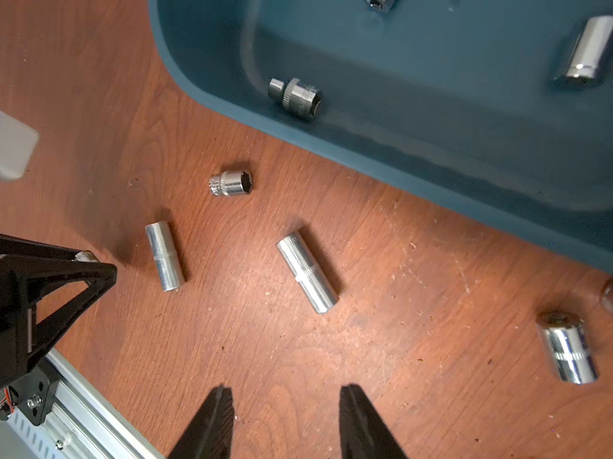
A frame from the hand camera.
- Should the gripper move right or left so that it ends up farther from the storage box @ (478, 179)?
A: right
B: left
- B
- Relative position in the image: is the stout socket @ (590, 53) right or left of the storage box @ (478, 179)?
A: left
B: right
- B
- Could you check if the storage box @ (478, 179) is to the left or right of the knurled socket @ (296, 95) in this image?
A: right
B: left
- A
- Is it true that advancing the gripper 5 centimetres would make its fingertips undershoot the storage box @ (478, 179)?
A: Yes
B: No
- A
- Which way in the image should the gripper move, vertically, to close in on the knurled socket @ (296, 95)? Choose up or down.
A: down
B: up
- B
